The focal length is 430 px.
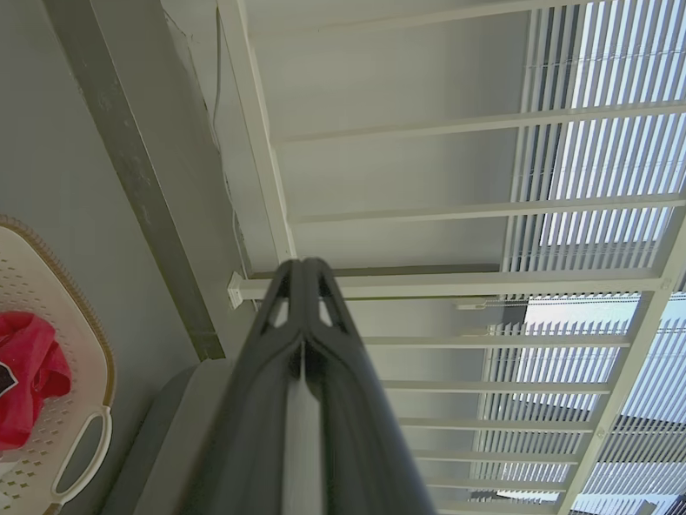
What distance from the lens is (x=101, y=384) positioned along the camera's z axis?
0.49 metres

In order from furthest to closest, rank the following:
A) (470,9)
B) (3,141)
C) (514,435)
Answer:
(514,435), (470,9), (3,141)

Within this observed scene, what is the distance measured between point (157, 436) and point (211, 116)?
2.399 feet

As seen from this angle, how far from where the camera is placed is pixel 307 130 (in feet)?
3.59

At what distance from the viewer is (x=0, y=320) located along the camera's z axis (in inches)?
15.71

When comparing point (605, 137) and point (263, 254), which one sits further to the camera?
point (263, 254)

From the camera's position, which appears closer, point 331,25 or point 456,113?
point 331,25

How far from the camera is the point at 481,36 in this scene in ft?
3.08

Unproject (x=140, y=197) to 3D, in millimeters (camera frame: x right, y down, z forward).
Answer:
(-386, -114, 767)

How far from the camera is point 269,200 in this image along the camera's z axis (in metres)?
0.91

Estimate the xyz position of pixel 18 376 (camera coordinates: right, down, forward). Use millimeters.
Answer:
(-334, 124, 395)

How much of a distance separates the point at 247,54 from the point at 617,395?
4.036 ft

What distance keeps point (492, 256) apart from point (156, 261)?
0.90 m

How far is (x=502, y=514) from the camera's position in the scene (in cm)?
156.7

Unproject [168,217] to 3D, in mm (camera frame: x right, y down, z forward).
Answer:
(-342, -80, 796)

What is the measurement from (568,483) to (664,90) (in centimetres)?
121.6

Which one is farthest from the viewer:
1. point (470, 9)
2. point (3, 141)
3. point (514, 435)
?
point (514, 435)

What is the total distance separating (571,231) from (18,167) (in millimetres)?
1098

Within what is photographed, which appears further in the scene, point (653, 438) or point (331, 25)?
point (653, 438)

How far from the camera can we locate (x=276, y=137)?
0.85 m

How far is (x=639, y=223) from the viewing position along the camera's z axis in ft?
3.34

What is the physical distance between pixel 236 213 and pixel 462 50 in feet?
2.25

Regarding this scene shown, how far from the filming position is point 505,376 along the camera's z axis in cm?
128.9
